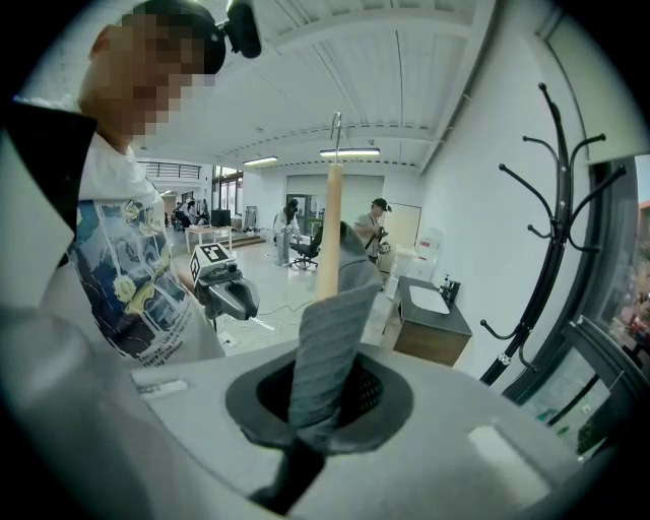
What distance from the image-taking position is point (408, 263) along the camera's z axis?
8.043ft

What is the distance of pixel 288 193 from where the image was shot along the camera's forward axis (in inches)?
194.73

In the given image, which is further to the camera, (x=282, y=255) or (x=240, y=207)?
(x=240, y=207)

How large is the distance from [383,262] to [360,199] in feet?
6.419

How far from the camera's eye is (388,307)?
2229mm

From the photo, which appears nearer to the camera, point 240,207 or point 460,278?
point 460,278

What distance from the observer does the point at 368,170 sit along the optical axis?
3880 mm

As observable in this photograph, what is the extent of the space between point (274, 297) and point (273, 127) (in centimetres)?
314.9

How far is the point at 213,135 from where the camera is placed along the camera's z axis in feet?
7.743

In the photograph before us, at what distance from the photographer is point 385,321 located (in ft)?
6.240

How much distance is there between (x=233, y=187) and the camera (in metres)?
4.829

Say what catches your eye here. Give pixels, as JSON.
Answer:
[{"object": "coat rack", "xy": [541, 285]}]

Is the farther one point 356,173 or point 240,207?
point 240,207

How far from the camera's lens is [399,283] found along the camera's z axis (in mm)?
1341

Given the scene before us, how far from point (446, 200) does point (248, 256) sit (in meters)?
4.292

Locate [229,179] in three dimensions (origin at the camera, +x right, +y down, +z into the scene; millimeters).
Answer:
(-3581, -2991, 4740)

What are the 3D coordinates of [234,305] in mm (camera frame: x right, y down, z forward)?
(-154, 76, 230)

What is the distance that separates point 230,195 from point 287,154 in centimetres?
281.5
